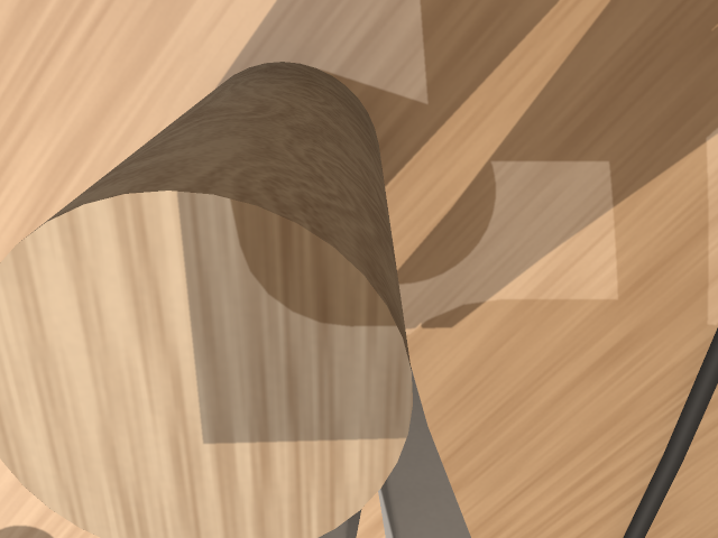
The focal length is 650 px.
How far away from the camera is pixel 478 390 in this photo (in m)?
0.129

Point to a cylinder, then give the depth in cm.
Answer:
[214, 325], 4.4 cm

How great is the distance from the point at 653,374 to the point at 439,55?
76 millimetres

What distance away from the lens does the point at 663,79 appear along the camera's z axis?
0.105m

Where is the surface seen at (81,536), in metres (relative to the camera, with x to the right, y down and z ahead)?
(-0.062, 0.060, 0.145)

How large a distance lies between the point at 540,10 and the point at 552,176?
1.07 inches

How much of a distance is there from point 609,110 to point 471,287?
0.038 metres

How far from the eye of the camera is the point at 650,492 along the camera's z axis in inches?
5.40

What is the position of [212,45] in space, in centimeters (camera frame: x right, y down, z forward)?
(-2.3, -3.5, 10.2)

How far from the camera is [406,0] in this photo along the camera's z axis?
100 millimetres

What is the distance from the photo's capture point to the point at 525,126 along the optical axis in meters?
0.108

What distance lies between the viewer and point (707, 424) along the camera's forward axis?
0.133m

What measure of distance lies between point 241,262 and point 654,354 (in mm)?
108

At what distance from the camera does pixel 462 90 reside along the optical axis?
0.105m

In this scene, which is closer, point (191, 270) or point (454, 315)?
point (191, 270)

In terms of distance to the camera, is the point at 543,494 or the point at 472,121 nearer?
the point at 472,121

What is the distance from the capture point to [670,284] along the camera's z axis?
0.394 feet

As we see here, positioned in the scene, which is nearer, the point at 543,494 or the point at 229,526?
the point at 229,526
